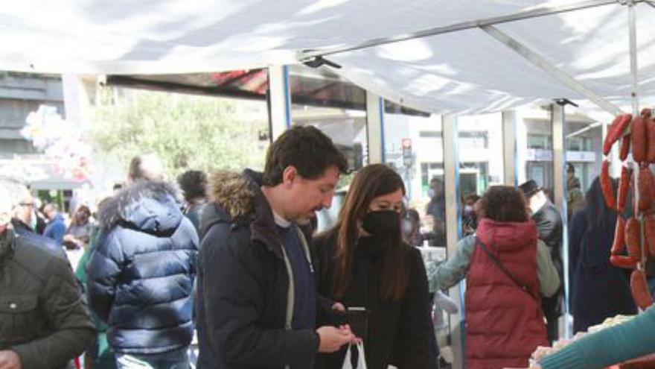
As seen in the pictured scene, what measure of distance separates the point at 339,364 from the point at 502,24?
178 centimetres

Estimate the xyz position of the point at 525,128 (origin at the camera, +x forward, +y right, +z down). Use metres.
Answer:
(8.10, 2.45, -0.69)

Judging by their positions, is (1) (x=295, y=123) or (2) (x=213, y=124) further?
(2) (x=213, y=124)

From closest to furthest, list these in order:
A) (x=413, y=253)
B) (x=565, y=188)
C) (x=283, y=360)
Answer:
1. (x=283, y=360)
2. (x=413, y=253)
3. (x=565, y=188)

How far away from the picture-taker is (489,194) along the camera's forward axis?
3.72 meters

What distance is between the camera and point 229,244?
6.22ft

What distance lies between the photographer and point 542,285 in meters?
3.74

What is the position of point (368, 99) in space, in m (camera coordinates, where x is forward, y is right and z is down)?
(5.75, 0.36, -0.74)

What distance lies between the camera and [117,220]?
3.42 metres

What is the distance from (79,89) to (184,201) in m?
16.3

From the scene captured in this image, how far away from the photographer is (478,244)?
145 inches

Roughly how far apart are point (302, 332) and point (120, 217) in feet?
5.91

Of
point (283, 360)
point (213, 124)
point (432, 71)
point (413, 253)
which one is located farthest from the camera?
point (213, 124)

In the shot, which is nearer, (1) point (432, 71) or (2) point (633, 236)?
(2) point (633, 236)

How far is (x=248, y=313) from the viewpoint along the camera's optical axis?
72.7 inches

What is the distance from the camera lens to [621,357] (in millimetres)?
1438

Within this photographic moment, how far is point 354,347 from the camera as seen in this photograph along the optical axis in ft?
7.89

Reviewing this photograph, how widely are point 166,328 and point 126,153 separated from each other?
17.5m

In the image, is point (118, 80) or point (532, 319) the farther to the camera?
point (118, 80)

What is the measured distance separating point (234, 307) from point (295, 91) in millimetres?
3357

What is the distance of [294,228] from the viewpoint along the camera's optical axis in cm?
216

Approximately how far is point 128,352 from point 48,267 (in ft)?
4.36

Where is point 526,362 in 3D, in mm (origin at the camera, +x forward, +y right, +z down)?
(3568, 1083, 968)
